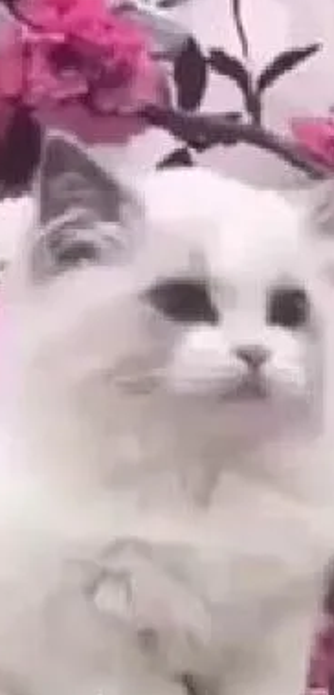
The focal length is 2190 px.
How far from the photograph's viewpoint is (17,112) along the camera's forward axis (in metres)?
0.96

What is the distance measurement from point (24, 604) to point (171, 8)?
30cm

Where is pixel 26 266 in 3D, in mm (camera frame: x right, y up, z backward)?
(-62, 36, -974)

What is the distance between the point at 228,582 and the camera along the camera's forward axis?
96cm

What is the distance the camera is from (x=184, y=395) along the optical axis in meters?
0.94

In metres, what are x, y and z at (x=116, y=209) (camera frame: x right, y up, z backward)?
(-0.02, 0.06, -0.97)

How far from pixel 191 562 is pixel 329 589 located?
0.07 metres

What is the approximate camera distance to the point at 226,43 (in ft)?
3.45

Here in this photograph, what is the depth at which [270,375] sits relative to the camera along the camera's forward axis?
0.94m

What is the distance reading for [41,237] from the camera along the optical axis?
0.97m

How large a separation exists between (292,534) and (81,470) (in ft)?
0.33

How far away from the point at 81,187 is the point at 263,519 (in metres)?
0.17

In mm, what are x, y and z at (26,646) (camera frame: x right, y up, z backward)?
(-60, -127, -929)

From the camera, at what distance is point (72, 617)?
3.06 ft

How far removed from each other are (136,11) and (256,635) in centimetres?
29

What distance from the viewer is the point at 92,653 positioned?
93 cm

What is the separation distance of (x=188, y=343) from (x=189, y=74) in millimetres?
149

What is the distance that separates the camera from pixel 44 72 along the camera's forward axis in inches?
37.8
